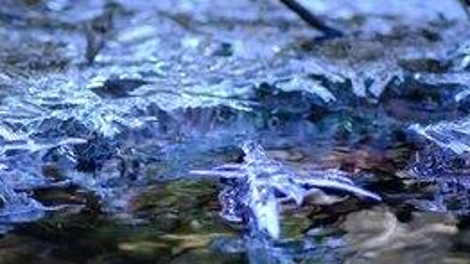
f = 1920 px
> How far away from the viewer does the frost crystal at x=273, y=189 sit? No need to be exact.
495mm
